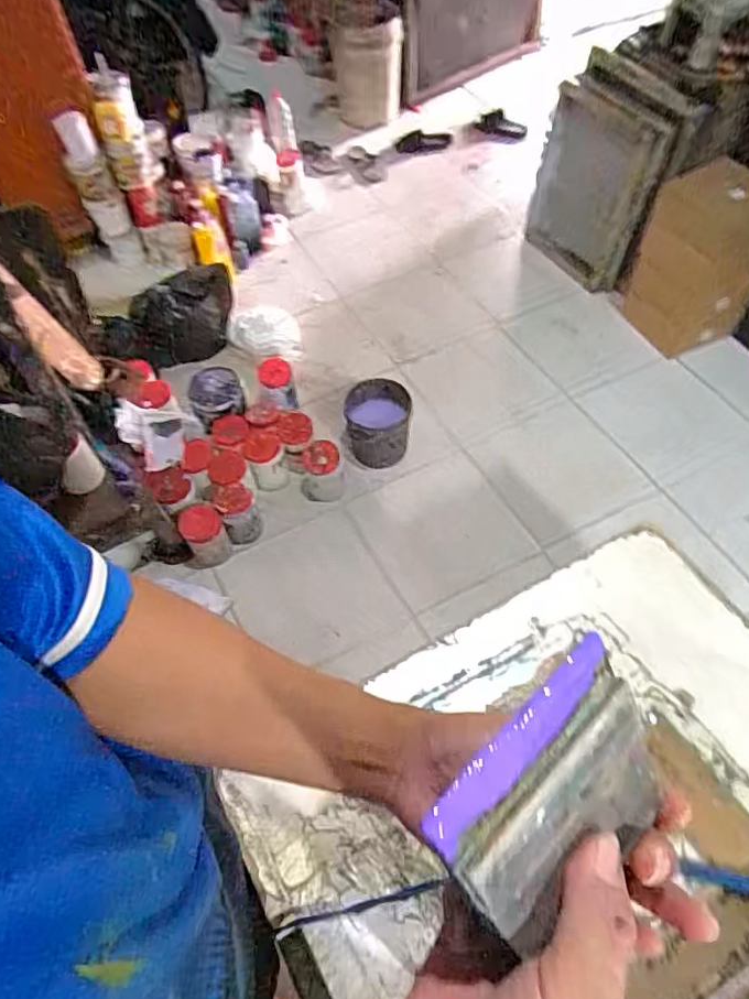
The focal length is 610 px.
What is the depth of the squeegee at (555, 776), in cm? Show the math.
Endpoints: (639, 707), (468, 898)
Physical span: about 10.9 cm
Span in the image = sqrt((639 - 468)^2 + (898 - 707)^2) = 256 px
Distance = focal length * physical span / span in the image = 610 * 10.9 / 256 = 26.0 cm
